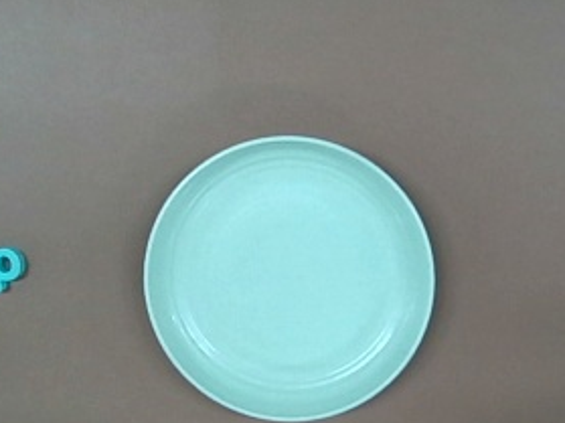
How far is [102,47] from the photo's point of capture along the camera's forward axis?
1.829 ft

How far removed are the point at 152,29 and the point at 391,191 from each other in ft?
0.646

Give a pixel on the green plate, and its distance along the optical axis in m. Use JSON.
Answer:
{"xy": [290, 278], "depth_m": 0.555}

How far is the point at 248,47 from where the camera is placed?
1.800 feet

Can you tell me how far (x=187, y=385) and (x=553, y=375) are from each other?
268 mm

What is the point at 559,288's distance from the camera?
0.544 metres

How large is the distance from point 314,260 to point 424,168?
0.325 ft

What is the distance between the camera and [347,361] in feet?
1.816

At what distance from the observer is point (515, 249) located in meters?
0.544

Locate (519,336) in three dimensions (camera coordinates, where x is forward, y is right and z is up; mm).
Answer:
(549, 170, -90)

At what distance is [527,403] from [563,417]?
2.9 centimetres

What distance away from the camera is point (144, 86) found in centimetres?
55.7

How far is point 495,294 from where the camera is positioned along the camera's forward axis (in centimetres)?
54.8

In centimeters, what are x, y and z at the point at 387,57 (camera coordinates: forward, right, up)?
(54.1, 7.2, 10.4)

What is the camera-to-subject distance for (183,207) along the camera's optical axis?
1.787ft
